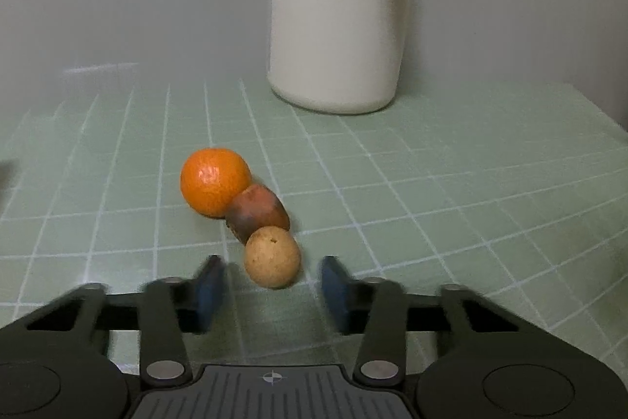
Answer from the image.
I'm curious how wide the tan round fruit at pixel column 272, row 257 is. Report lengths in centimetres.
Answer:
2.5 centimetres.
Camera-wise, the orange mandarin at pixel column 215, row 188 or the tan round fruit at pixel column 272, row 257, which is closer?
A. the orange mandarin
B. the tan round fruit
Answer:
B
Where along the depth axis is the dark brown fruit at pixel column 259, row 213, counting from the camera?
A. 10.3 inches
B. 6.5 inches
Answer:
B
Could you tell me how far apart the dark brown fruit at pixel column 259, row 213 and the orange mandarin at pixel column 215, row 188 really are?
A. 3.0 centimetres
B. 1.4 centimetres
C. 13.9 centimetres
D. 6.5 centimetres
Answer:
A
